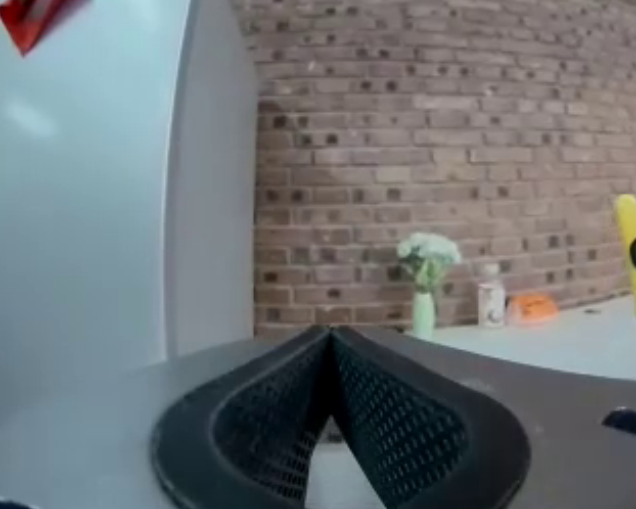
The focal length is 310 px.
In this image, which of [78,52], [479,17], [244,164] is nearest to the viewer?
[78,52]

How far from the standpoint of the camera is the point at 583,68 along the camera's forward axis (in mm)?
827

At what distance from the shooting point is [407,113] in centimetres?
87.4

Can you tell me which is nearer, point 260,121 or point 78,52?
point 78,52

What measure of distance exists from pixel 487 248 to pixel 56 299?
1031mm

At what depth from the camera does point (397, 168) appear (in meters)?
0.893

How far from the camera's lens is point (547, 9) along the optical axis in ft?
2.637

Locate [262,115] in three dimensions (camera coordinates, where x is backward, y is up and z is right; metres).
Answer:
(-0.887, 0.428, -0.176)

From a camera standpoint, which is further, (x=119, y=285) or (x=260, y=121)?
(x=260, y=121)

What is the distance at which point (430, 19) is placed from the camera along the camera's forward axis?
83.2cm

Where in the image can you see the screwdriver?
(630,264)

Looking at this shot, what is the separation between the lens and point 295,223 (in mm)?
918

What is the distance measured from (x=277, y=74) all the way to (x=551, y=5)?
116.6 cm

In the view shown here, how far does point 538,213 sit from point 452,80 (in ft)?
1.734

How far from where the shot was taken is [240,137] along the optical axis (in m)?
0.649

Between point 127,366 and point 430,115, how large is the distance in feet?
3.184

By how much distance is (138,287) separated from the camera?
322 mm

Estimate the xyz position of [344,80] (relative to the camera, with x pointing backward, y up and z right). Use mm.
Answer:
(-868, 543, 85)
